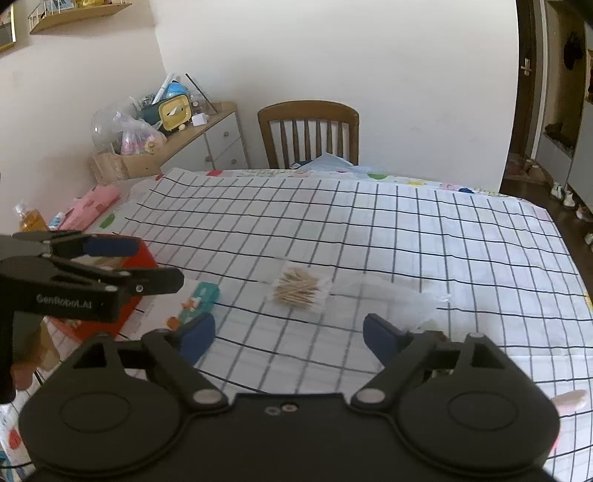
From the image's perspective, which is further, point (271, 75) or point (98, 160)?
point (271, 75)

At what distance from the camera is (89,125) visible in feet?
2.443

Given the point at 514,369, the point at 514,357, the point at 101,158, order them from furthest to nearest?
the point at 101,158 → the point at 514,357 → the point at 514,369

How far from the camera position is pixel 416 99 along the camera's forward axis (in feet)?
3.032

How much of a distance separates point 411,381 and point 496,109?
1.297 m

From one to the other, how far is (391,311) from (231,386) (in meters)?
0.198

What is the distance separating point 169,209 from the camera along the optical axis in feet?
1.815

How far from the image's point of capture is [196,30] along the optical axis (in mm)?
892

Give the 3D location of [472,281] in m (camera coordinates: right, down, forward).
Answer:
(0.244, 0.038, 0.311)

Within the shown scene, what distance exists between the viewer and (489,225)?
0.381 m

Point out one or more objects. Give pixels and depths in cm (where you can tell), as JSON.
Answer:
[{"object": "wooden chair", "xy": [310, 130], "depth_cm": 110.6}, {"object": "teal tissue pack", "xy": [196, 300], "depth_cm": 33.1}, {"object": "side cabinet", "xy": [208, 141], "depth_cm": 97.1}, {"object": "crumpled clear plastic bag", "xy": [404, 300]}, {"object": "red box", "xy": [130, 304]}]

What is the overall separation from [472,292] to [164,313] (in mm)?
395

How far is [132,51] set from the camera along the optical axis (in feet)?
2.695

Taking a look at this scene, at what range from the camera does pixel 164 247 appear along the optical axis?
461 millimetres

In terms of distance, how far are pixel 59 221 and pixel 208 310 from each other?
70.2cm

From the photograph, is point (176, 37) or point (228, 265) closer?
point (228, 265)

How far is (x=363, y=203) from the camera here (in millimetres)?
466

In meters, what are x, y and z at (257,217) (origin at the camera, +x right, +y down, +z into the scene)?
(-0.057, -0.062, 0.479)
